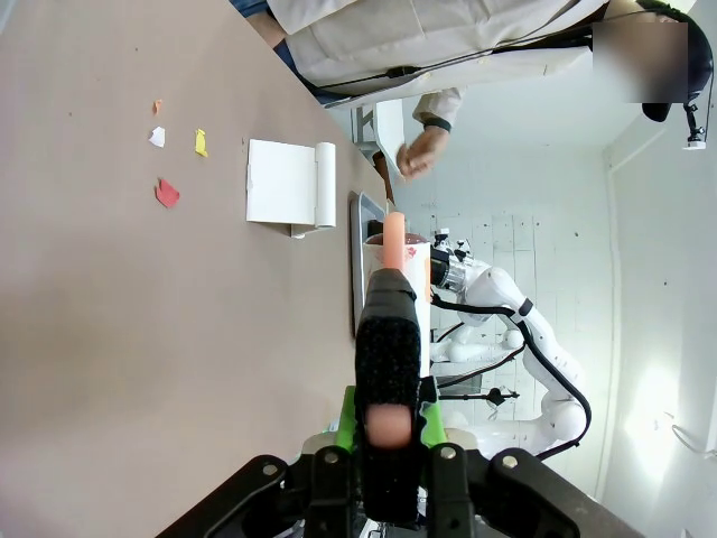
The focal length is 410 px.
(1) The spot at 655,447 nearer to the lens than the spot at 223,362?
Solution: no
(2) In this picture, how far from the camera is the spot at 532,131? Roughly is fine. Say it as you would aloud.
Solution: three hundred forty-one centimetres
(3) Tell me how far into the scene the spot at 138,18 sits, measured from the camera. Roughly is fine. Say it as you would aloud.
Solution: twenty-seven centimetres
